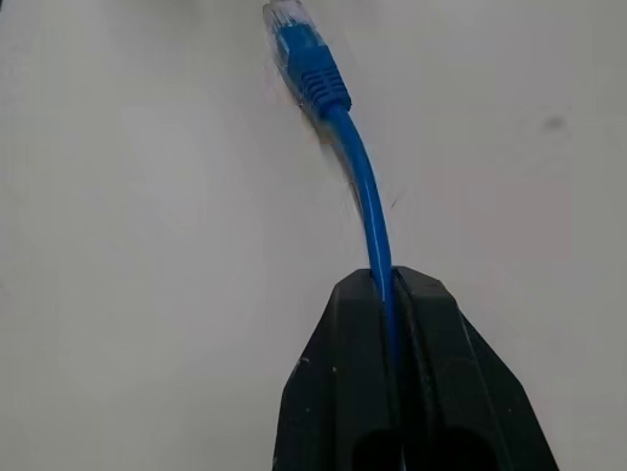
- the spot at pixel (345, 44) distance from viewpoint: 152 millimeters.
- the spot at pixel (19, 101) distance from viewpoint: 139 millimeters.
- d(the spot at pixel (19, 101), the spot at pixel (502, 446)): 149 millimeters.
